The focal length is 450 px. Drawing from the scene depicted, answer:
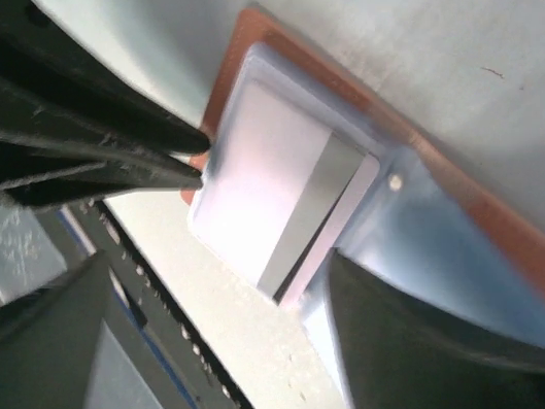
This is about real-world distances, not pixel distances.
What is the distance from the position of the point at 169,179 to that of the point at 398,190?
0.279ft

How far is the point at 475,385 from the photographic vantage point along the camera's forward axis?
0.215ft

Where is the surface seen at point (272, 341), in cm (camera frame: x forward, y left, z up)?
(23.5, 0.1, -7.2)

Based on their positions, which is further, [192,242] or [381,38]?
[192,242]

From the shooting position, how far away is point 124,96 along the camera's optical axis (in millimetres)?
157

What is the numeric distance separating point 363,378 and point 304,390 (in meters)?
0.13

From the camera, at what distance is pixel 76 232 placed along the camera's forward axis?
1.154ft

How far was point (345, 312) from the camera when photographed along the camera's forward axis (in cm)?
12.9

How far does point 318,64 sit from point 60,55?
0.09 m

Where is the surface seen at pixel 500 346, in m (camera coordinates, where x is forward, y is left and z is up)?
(0.079, -0.038, -0.024)

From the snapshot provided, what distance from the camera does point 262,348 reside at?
244mm

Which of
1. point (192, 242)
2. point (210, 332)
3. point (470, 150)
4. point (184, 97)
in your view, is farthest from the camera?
point (210, 332)

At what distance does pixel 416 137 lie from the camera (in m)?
0.14

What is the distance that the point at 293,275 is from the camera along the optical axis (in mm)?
181

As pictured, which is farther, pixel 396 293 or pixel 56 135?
pixel 56 135

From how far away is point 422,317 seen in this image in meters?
0.09

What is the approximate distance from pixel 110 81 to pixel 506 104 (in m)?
0.12
